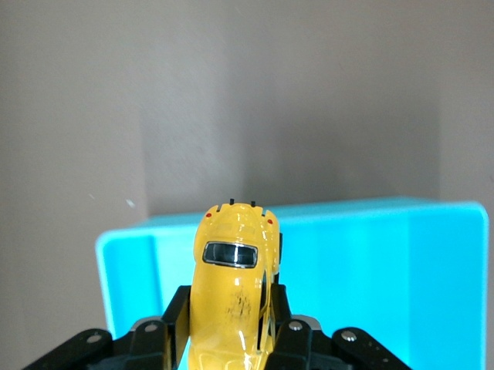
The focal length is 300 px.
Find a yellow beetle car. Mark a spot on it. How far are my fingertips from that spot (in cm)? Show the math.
Where the fingertips would meet: at (230, 301), depth ≈ 16.4 cm
Yellow beetle car: at (237, 237), depth ≈ 14.6 cm
Ahead = object depth - fingertip depth = 14.6 - 16.4 = -1.8 cm
Right of the fingertips ≈ 0.4 cm
Down from the fingertips ≈ -3.9 cm
Total distance = √(ahead² + right² + down²) = √((-1.8)² + 0.4² + (-3.9)²) = 4.3 cm
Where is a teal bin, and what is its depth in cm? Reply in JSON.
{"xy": [391, 267], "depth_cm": 35.0}
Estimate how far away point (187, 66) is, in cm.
31.4
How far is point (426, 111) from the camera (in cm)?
33.3
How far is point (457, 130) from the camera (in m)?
0.337
